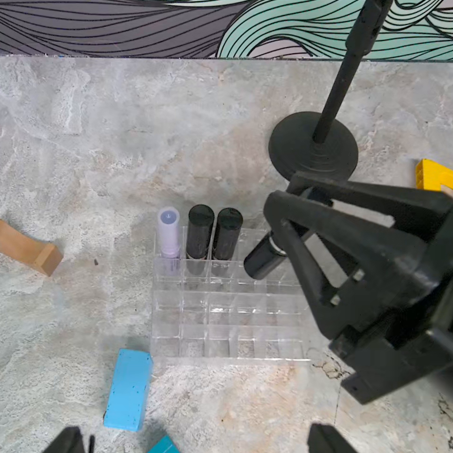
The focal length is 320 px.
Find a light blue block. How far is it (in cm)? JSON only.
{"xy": [124, 416], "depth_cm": 24.9}
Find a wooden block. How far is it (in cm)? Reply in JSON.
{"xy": [36, 253], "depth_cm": 31.9}
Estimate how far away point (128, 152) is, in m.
0.396
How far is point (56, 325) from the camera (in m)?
0.304
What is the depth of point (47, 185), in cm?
36.9
